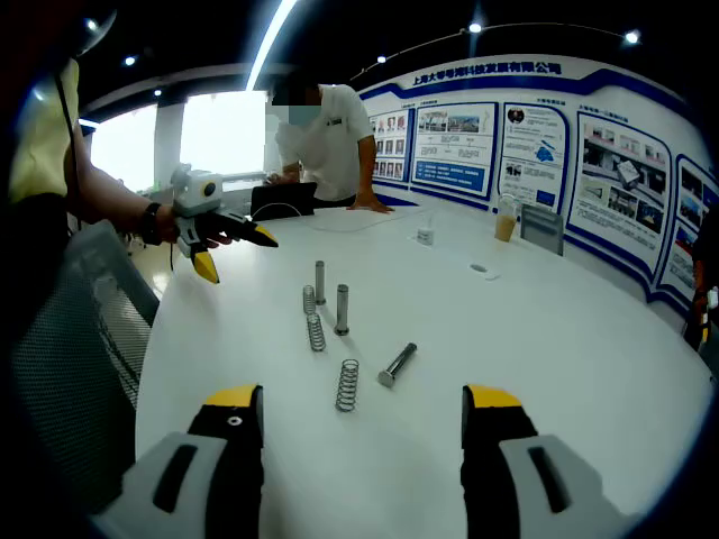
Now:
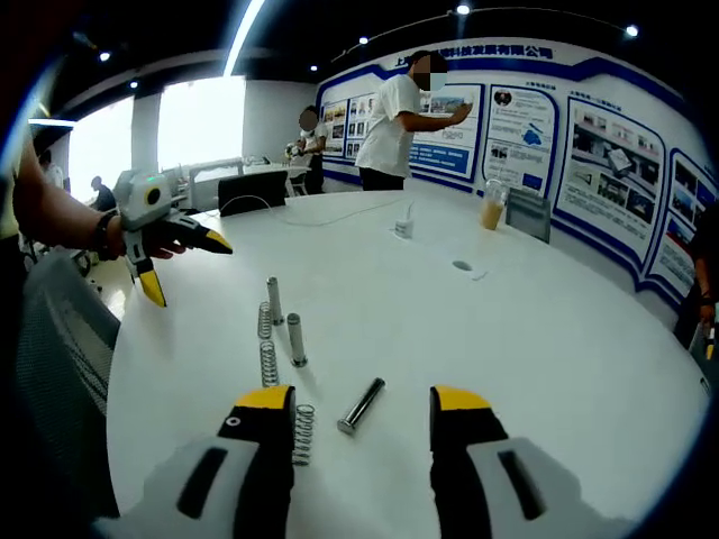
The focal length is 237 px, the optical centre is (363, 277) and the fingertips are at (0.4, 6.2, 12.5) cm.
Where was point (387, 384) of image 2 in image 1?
[418, 349]
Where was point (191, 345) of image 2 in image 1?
[237, 318]
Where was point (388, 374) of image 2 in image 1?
[418, 343]
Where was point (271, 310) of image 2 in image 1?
[314, 292]
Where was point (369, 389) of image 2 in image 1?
[403, 350]
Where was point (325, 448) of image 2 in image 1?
[367, 397]
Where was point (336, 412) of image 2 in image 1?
[375, 369]
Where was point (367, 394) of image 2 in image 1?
[403, 354]
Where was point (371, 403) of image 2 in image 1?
[405, 363]
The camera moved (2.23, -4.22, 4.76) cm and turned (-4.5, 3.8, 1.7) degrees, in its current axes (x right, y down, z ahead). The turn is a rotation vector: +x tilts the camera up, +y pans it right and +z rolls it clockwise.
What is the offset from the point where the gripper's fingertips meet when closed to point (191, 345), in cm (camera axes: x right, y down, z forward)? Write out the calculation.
Match in image 1: (237, 318)
Lens distortion: too large to triangulate
Depth ≈ 21.1 cm
Right of the camera ≈ -19.7 cm
Down from the camera ≈ 7.8 cm
From the fingertips = (right, down, depth) − fingertips = (-19.7, 7.8, 21.1) − (0.4, 6.2, 12.5) = (-20.1, 1.6, 8.6) cm
Between the fingers? no
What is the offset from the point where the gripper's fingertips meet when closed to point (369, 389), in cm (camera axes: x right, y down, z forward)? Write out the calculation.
Match in image 1: (403, 350)
Lens distortion: too large to triangulate
Depth ≈ 19.1 cm
Right of the camera ≈ 0.5 cm
Down from the camera ≈ 9.8 cm
From the fingertips = (right, down, depth) − fingertips = (0.5, 9.8, 19.1) − (0.4, 6.2, 12.5) = (0.1, 3.6, 6.6) cm
Between the fingers? no
